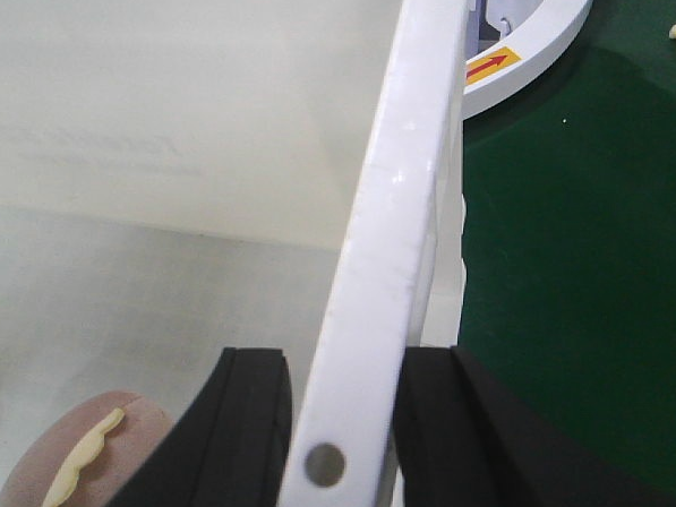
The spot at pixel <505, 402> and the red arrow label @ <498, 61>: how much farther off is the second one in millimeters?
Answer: 423 millimetres
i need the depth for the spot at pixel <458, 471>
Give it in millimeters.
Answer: 78 millimetres
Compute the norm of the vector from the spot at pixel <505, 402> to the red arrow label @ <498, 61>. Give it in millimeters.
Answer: 483 millimetres
